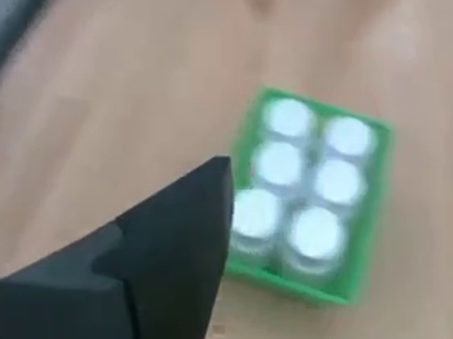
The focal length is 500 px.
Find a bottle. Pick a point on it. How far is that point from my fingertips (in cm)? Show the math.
Where the fingertips would meet: at (346, 193), depth ~ 10.9 cm
Bottle: at (315, 250), depth ~ 32.0 cm
Ahead = object depth - fingertip depth = 32.0 - 10.9 = 21.1 cm
Right of the fingertips ~ 0.0 cm
Down from the fingertips ~ 7.3 cm
Distance = sqrt(ahead**2 + right**2 + down**2) = sqrt(21.1**2 + 0.0**2 + 7.3**2) = 22.3 cm
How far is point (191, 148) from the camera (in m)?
0.440
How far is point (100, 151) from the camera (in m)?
0.428
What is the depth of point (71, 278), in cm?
5.9
